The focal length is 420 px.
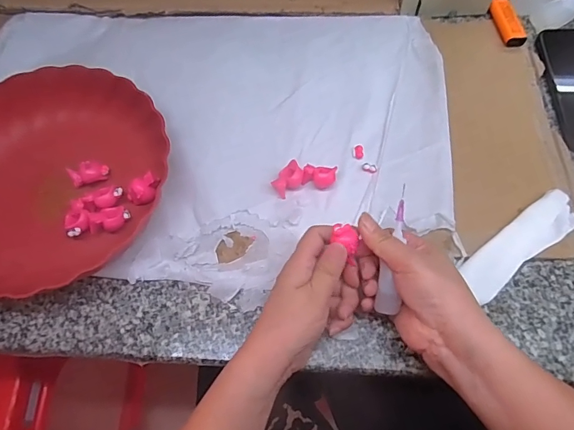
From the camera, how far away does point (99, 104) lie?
46.0cm

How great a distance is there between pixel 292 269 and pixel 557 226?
25.8 cm

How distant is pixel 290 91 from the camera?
47.0cm

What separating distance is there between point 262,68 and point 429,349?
1.139ft

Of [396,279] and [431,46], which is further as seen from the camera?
[431,46]

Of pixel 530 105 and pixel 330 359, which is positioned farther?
pixel 530 105

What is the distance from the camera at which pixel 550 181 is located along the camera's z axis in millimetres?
423

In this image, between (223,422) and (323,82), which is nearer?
(223,422)

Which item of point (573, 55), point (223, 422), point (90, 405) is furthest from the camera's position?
point (90, 405)

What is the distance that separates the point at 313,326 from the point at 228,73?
308 mm

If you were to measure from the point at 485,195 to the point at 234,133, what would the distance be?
262 millimetres

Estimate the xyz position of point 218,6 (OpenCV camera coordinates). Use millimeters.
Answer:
(-85, -259, 522)

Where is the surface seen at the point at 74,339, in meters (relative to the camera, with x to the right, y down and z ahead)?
(-0.192, 0.113, 0.380)

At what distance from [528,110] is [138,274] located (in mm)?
443

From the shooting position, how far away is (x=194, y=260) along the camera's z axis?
15.66 inches

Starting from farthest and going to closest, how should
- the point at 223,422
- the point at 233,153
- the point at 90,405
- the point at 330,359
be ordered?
the point at 90,405
the point at 233,153
the point at 330,359
the point at 223,422

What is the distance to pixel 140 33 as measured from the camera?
50.2cm

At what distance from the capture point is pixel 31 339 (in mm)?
381

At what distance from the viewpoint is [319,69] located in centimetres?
48.1

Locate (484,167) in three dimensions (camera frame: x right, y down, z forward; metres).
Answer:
(0.198, -0.048, 0.421)

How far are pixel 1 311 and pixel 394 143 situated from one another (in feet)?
1.360

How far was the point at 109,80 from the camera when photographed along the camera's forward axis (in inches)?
17.26

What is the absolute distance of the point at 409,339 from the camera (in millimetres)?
323
